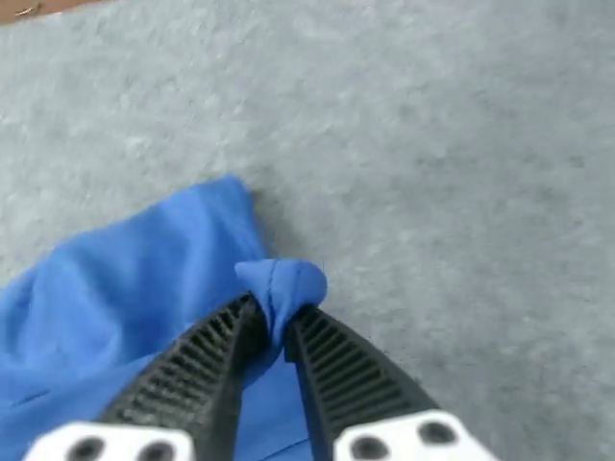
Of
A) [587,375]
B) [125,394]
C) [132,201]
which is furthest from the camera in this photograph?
[132,201]

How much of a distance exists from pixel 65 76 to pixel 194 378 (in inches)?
11.37

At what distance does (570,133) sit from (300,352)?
0.700 ft

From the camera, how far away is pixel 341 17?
10.53 inches

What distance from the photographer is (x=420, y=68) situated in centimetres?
25.5

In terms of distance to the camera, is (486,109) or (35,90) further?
(35,90)

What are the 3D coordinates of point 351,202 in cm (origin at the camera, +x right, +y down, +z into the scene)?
(2.9, -1.4, 25.5)

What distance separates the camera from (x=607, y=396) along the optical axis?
22.2 cm

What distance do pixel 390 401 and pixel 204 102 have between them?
0.237m

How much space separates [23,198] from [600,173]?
35.3 cm

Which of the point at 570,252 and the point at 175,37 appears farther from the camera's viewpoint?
the point at 175,37

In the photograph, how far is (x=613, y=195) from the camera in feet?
0.759

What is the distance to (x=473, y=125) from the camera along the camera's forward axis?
247 mm

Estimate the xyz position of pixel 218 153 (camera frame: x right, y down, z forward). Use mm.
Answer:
(-52, -46, 272)

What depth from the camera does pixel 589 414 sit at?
22.2 cm

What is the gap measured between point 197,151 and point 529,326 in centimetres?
21.6

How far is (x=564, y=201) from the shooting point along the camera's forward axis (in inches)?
9.25

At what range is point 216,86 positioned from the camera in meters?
0.278

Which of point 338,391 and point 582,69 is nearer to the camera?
point 338,391

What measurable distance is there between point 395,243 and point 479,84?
0.102 meters

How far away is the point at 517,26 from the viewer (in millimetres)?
250

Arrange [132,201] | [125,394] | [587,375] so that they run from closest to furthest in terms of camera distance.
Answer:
1. [125,394]
2. [587,375]
3. [132,201]

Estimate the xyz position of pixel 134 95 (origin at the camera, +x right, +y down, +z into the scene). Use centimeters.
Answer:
(-11.2, -8.7, 29.2)
